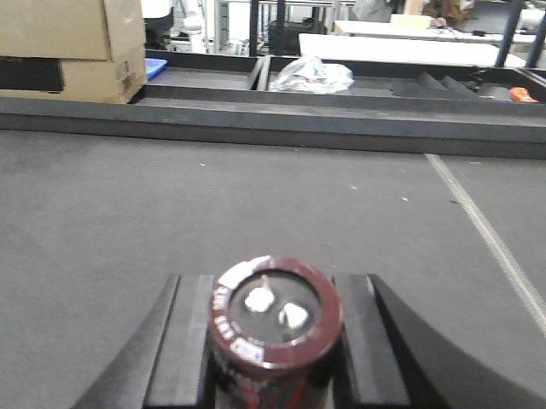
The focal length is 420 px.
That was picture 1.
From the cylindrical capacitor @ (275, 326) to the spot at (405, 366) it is 0.027 meters.
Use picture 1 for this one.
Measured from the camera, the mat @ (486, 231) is 0.679 meters away.
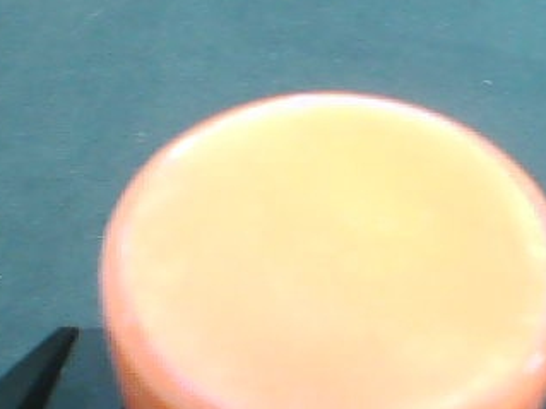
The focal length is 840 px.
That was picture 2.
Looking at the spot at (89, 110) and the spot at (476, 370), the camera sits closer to the spot at (476, 370).
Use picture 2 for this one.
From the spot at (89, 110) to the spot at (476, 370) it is 0.527 meters.
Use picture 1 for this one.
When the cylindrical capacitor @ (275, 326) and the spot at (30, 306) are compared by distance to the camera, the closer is the cylindrical capacitor @ (275, 326).
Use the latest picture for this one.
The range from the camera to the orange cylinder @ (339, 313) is 0.080 meters.
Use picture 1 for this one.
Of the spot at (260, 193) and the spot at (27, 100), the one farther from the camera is the spot at (27, 100).
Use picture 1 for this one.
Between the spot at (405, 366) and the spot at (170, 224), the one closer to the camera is the spot at (405, 366).
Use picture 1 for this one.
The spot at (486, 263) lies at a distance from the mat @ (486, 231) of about 0.086 meters.
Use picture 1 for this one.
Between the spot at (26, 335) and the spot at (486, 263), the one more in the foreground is the spot at (26, 335).
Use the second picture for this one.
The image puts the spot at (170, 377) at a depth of 0.076 meters.
